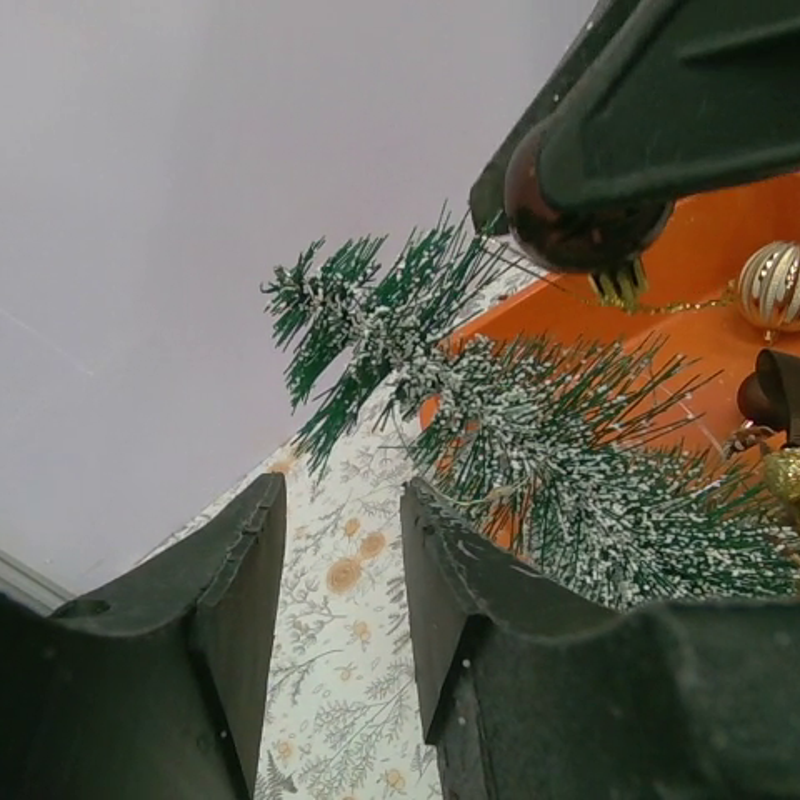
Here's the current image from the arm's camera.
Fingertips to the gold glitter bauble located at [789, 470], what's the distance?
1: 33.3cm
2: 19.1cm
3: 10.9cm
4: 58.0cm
3
